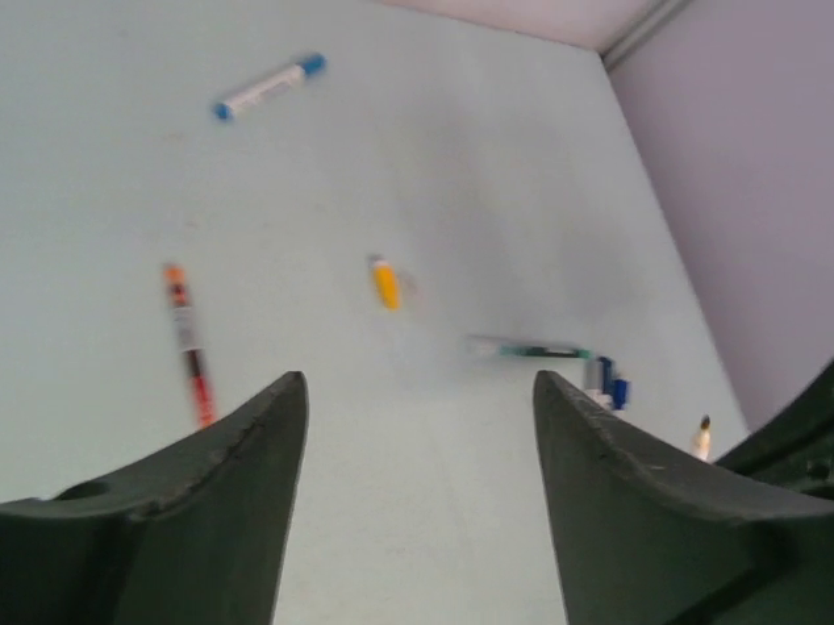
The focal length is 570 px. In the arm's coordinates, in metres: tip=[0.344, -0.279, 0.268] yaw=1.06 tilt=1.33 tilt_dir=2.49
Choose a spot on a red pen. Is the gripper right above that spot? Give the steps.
Red pen: pixel (176, 276)
Where the gripper would land: (216, 487)
Error right in the image: about -0.045 m
Error up in the image: about 0.136 m
Image right, in the arm's axes = (cos(yaw), sin(yaw)) = (cos(1.06), sin(1.06)) = (0.489, 0.872)
Image up, in the arm's axes = (-sin(yaw), cos(yaw)) = (-0.872, 0.489)
Move = error right * image right + error up * image up = -0.045 * (0.489, 0.872) + 0.136 * (-0.872, 0.489) = (-0.141, 0.027) m
Goal = tip + move = (0.344, -0.279) + (-0.141, 0.027) = (0.203, -0.252) m
Distance to move = sqrt((-0.141)^2 + 0.027^2) = 0.144 m
Lined up (within 0.02 m)? 0.144 >= 0.02, so no
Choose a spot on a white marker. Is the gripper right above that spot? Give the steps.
White marker: pixel (308, 66)
Where the gripper would land: (216, 487)
Error right in the image: about 0.024 m
Error up in the image: about 0.360 m
Image right, in the arm's axes = (cos(yaw), sin(yaw)) = (cos(1.06), sin(1.06)) = (0.489, 0.872)
Image up, in the arm's axes = (-sin(yaw), cos(yaw)) = (-0.872, 0.489)
Move = error right * image right + error up * image up = 0.024 * (0.489, 0.872) + 0.360 * (-0.872, 0.489) = (-0.302, 0.197) m
Goal = tip + move = (0.344, -0.279) + (-0.302, 0.197) = (0.042, -0.082) m
Distance to move = sqrt((-0.302)^2 + 0.197^2) = 0.361 m
Lined up (within 0.02 m)? 0.361 >= 0.02, so no
